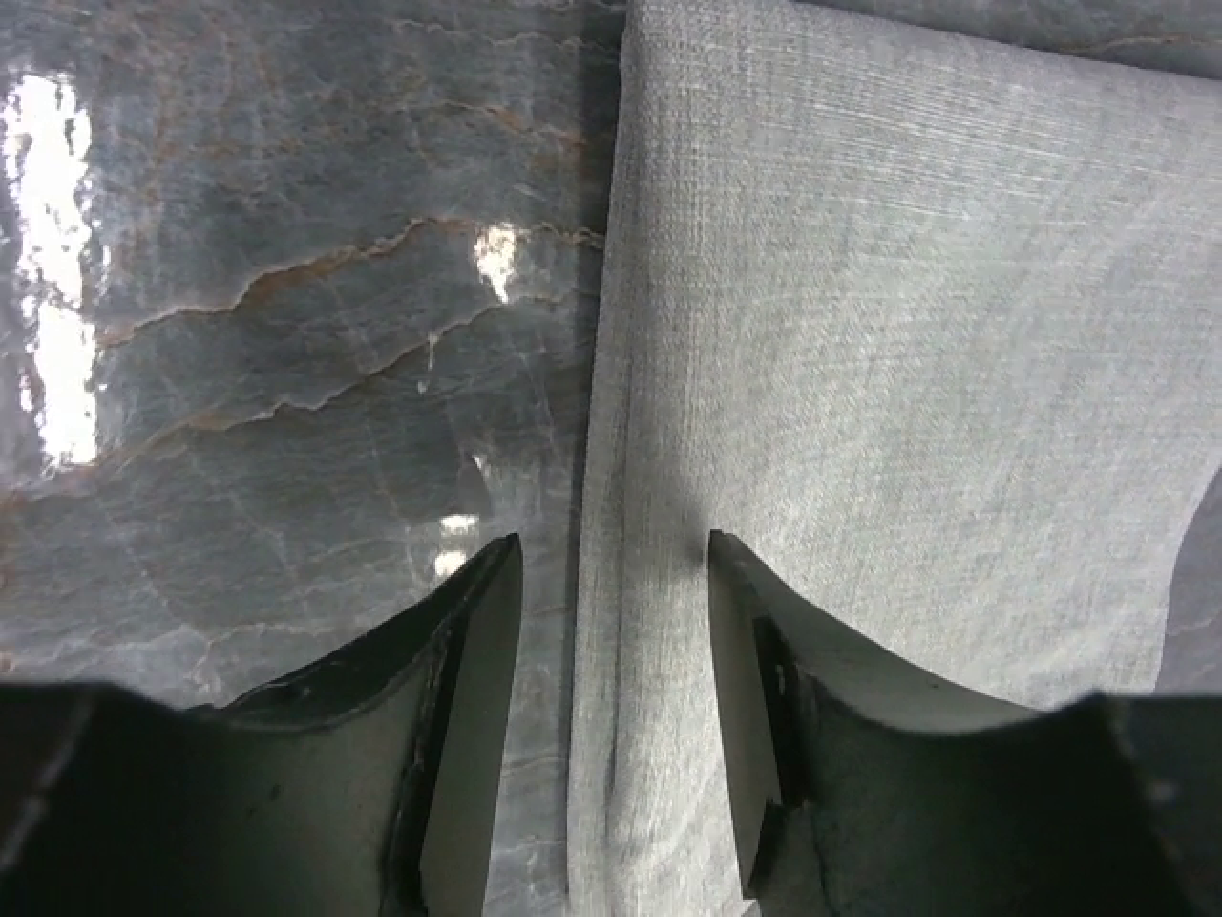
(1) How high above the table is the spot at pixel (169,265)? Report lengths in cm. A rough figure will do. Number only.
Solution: 0
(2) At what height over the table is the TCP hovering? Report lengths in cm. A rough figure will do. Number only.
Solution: 2
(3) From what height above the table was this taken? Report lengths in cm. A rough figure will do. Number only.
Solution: 14
